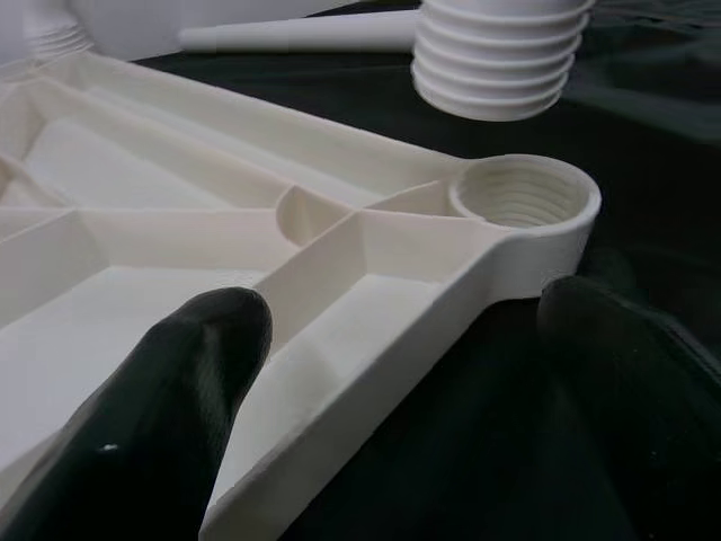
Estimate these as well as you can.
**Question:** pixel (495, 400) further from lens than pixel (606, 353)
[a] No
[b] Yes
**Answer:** b

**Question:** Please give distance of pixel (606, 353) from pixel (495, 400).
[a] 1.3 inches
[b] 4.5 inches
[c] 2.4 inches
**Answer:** c

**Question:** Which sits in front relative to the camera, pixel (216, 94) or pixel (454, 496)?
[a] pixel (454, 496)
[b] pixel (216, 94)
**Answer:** a

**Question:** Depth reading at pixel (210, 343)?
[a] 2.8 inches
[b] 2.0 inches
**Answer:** a

